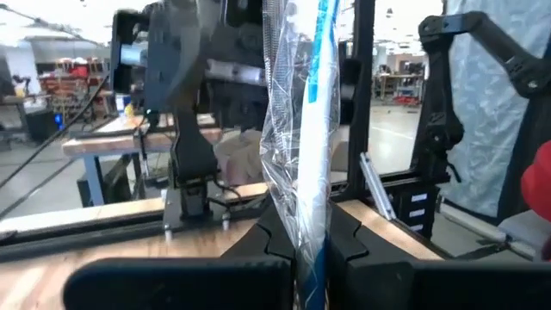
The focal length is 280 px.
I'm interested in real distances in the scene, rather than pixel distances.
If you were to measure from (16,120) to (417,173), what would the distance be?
18.434ft

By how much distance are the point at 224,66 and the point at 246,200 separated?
17.36 inches

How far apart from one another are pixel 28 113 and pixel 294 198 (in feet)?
18.571

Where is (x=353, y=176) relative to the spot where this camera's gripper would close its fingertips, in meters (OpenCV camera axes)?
(0.162, 0.023, 0.521)

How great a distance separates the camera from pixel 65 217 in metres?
0.602

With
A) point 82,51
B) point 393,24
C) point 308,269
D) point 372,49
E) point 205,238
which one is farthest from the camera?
point 82,51

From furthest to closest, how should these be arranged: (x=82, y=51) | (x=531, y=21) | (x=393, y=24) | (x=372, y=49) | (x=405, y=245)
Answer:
1. (x=82, y=51)
2. (x=393, y=24)
3. (x=531, y=21)
4. (x=372, y=49)
5. (x=405, y=245)

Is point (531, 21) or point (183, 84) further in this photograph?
point (531, 21)

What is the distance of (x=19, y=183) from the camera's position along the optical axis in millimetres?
3172

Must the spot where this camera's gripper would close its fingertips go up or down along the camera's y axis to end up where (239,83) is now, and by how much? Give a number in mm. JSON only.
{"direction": "up", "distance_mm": 75}

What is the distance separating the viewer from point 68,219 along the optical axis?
59.1 cm

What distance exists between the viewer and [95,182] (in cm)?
139.8

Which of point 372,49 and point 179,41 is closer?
point 179,41

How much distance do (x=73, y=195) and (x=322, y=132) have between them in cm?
352.5

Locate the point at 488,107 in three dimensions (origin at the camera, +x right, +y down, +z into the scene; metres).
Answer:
(1.473, -0.350, 1.920)

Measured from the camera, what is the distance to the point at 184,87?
0.172 meters

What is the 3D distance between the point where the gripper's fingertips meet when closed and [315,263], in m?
0.036

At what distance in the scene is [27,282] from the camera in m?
0.409

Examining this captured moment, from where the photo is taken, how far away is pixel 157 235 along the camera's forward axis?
52.4 centimetres

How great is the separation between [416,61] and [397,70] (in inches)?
10.86

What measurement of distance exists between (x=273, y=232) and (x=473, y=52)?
2433 millimetres

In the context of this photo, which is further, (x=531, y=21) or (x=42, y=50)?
(x=42, y=50)

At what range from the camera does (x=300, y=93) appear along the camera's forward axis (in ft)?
0.294

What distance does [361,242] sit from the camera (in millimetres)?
65

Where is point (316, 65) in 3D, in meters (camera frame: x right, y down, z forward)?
(0.012, -0.029, 0.087)

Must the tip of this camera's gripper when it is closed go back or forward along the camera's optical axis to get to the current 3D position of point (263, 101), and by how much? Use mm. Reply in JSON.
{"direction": "forward", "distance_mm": 106}

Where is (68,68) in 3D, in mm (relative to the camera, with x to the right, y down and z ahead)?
(-3356, -1430, 4429)
